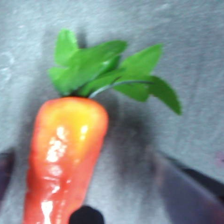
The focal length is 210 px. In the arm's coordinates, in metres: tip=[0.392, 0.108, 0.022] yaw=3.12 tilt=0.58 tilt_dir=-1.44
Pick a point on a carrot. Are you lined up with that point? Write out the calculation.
Carrot: pixel (65, 159)
Where the gripper would land: (82, 152)
Offset right in the picture ≈ -0.006 m
Offset up in the picture ≈ -0.004 m
Picture right, in the arm's axes = (cos(yaw), sin(yaw)) = (cos(3.12), sin(3.12)) = (-1.000, 0.022)
Picture up, in the arm's axes = (-sin(yaw), cos(yaw)) = (-0.022, -1.000)
Move = offset right × picture right + offset up × picture up = -0.006 × (-1.000, 0.022) + (-0.004) × (-0.022, -1.000) = (0.006, 0.004) m
Target = tip + move = (0.392, 0.108) + (0.006, 0.004) = (0.398, 0.112) m
Length of the move = √(0.006² + 0.004²) = 0.007 m
Lined up (within 0.02 m)? 0.007 < 0.02, so yes
